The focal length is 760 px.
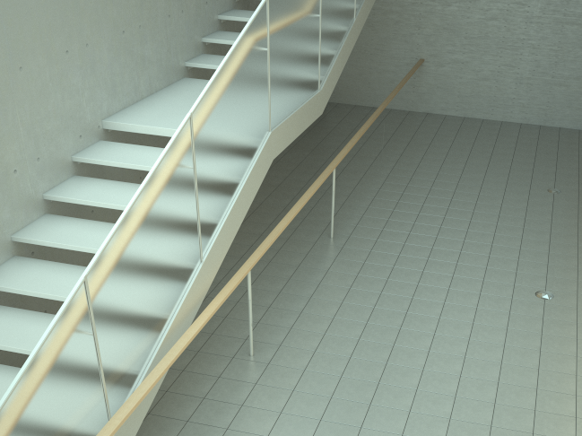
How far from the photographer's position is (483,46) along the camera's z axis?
1344 centimetres

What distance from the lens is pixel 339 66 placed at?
8.80m

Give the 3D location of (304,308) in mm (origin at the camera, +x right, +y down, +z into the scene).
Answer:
(125, 857, 7406)

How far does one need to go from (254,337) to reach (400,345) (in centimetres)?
132

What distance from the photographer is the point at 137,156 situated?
22.5 feet

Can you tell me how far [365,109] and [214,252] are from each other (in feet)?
29.1

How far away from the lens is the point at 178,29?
8626 mm

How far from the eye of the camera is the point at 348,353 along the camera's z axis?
6.63 meters

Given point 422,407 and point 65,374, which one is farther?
point 422,407

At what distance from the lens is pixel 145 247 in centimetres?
480

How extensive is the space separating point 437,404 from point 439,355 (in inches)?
29.8

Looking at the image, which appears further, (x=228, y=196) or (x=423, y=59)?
(x=423, y=59)

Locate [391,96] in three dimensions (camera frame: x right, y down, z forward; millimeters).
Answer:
(1426, -1640, 11420)

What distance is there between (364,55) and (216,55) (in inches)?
214

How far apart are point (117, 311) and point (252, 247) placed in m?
4.25

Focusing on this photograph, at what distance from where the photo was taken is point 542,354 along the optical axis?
663cm

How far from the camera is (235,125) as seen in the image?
606 cm

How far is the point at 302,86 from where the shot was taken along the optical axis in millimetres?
7626

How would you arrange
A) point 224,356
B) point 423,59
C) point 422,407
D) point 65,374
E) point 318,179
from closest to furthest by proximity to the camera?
1. point 65,374
2. point 422,407
3. point 224,356
4. point 318,179
5. point 423,59

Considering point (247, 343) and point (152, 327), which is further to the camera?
point (247, 343)

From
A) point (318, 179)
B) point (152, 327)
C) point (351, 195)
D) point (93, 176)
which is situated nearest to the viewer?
point (152, 327)

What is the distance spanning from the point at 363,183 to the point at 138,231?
20.7 feet

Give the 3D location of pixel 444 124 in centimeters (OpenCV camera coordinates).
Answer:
(258, -152, 1346)
